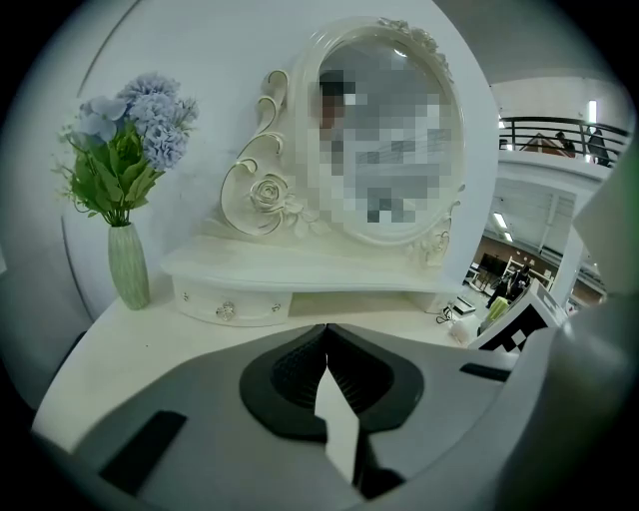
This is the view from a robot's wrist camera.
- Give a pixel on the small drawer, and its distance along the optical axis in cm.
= (231, 303), 17.5 cm
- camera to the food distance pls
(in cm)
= No food visible.
